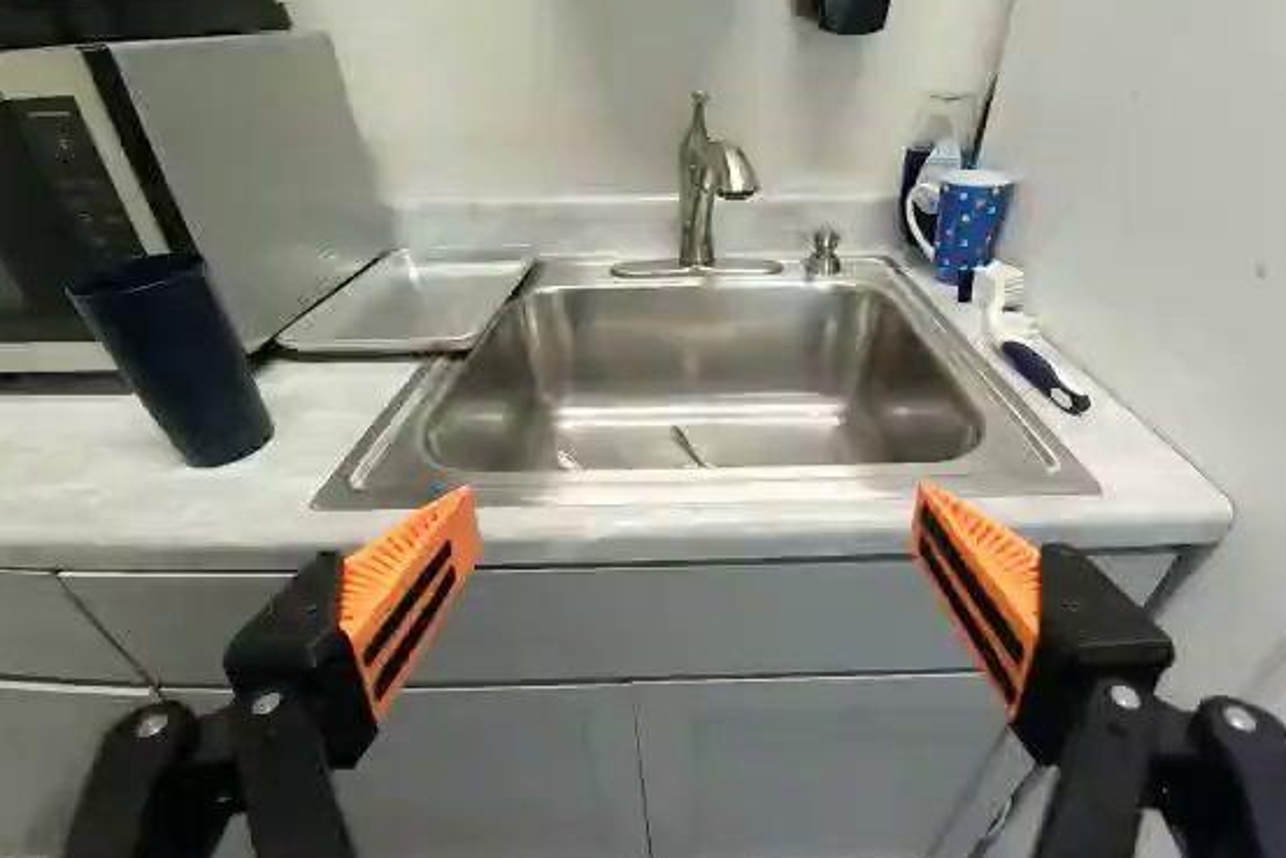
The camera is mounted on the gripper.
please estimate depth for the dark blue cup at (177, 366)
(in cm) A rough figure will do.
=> 43 centimeters
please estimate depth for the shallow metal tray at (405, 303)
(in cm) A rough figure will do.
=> 76 centimeters
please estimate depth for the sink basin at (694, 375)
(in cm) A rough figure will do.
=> 88 centimeters
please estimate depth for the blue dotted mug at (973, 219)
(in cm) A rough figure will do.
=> 74 centimeters
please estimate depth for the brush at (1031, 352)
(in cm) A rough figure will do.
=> 58 centimeters
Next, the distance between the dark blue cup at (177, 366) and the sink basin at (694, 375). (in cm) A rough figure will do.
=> 60 centimeters
